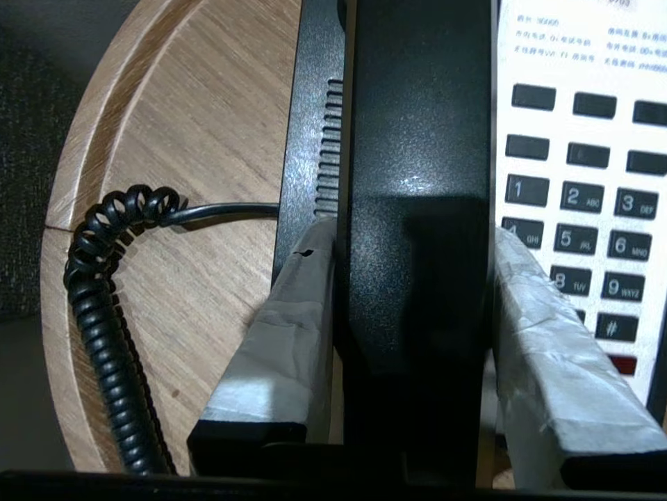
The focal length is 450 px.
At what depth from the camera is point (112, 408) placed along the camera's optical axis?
0.610 ft

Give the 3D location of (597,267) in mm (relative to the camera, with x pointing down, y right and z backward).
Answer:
(6, 96, -156)

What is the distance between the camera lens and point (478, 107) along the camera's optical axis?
11.1cm

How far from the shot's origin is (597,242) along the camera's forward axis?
0.156 m

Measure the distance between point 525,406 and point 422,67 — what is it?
0.083 meters

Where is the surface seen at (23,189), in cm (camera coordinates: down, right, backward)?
(-5.0, -25.7, -39.1)

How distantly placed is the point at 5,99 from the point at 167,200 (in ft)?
0.994

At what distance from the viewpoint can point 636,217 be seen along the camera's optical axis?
0.503 feet

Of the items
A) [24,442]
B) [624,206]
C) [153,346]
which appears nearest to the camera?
[624,206]

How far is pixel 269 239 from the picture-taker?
0.661 ft

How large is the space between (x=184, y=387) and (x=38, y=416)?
0.286 m

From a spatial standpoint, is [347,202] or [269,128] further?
[269,128]

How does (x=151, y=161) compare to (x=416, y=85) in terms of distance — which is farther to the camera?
(x=151, y=161)

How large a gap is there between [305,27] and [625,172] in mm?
124

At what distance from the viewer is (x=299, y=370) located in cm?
8.1

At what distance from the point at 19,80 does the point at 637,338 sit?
1.643 feet

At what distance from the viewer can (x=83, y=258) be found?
0.623ft

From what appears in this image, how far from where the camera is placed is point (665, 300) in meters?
0.156

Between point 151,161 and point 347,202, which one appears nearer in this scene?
point 347,202

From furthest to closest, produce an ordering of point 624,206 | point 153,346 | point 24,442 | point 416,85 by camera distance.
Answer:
point 24,442 → point 153,346 → point 624,206 → point 416,85

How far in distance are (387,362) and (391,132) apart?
0.057m

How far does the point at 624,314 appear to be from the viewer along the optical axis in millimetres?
157

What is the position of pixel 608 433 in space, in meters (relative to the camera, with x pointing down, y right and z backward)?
(0.028, 0.042, -0.064)
